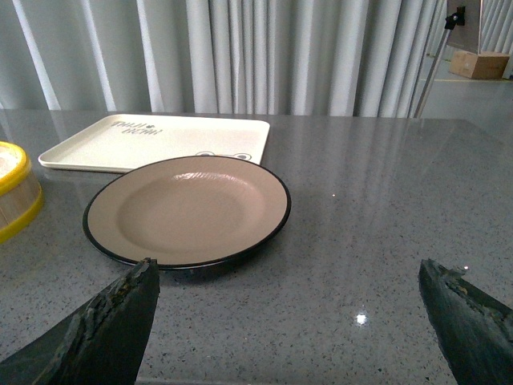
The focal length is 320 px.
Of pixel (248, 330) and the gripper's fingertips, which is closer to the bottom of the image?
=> Pixel (248, 330)
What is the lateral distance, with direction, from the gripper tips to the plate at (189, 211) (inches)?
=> Left 3.6 inches
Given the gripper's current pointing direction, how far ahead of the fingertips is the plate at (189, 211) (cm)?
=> 25.5 centimetres
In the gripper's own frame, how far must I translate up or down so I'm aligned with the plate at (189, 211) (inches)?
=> Down 5.6 inches
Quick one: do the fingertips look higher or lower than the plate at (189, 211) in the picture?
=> Lower
